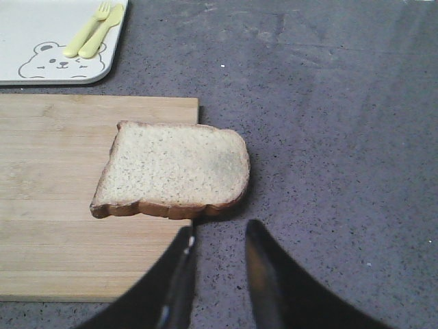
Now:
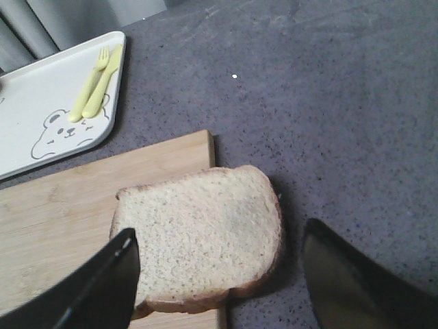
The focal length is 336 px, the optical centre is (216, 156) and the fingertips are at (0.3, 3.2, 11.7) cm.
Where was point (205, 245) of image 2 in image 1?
[191, 174]
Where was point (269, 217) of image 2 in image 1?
[242, 167]
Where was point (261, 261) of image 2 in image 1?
[231, 193]
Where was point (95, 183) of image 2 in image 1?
[91, 112]
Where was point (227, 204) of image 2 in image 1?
[212, 152]
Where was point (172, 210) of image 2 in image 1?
[167, 146]
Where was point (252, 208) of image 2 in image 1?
[230, 159]
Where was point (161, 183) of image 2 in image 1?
[159, 125]
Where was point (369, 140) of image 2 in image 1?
[313, 140]
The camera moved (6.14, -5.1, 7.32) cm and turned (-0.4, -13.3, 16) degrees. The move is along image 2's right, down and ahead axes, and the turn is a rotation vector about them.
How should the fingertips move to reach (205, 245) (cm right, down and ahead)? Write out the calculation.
In image 1: (191, 174)
Lens distortion: small
Without the rotation = (191, 174) rotated by (0.4, 13.3, -16) degrees = (274, 167)
Shift in y = 167 - 245 = -78 px
Pixels from centre = 167 - 156 = 11 px
Depth = (focal length * move down - pixels from centre * move ahead) / shift = (336 * (-5.1) - 11 * 7.32) / (-78) = (-1713.6 - 80.52) / (-78) = -1794.12 / (-78) = 23.0 cm
Right of the camera = (x - centre x) * depth / focal length = (205 - 216) * 23.0 / 336 = -0.8 cm
Down from the camera = (y - centre y) * depth / focal length = (245 - 156) * 23.0 / 336 = 6.1 cm
From the fingertips = (right, down, depth) - fingertips = (-0.8, 6.1, 23.0) - (0.3, 3.2, 11.7) = (-1.1, 2.9, 11.3) cm
If I closed now, would that point be between the fingertips? no
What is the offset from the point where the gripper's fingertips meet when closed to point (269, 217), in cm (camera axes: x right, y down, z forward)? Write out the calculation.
In image 1: (242, 167)
Lens distortion: small
Without the rotation = (242, 167) rotated by (0.4, 13.3, -16) degrees = (324, 146)
Shift in y = 146 - 217 = -71 px
Pixels from centre = 146 - 156 = -10 px
Depth = (focal length * move down - pixels from centre * move ahead) / shift = (336 * (-5.1) - (-10) * 7.32) / (-71) = (-1713.6 - (-73.2)) / (-71) = -1640.4 / (-71) = 23.1 cm
Right of the camera = (x - centre x) * depth / focal length = (269 - 216) * 23.1 / 336 = 3.6 cm
Down from the camera = (y - centre y) * depth / focal length = (217 - 156) * 23.1 / 336 = 4.2 cm
From the fingertips = (right, down, depth) - fingertips = (3.6, 4.2, 23.1) - (0.3, 3.2, 11.7) = (3.3, 1.0, 11.4) cm
If I closed now, would that point be between the fingertips? no
